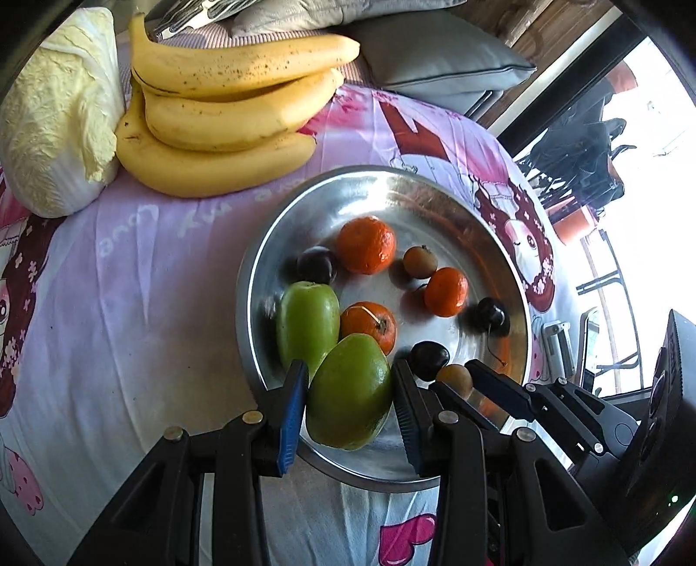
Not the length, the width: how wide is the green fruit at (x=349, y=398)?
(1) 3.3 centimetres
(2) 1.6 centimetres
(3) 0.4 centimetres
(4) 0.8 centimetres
(1) 3.3 centimetres
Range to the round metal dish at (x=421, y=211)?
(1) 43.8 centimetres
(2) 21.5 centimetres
(2) 21.5 centimetres
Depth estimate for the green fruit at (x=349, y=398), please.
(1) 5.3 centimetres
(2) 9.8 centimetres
(2) 9.8 centimetres
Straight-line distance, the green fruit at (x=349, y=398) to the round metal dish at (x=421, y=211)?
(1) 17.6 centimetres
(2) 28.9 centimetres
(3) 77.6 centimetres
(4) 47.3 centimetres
(1) 17.6 centimetres
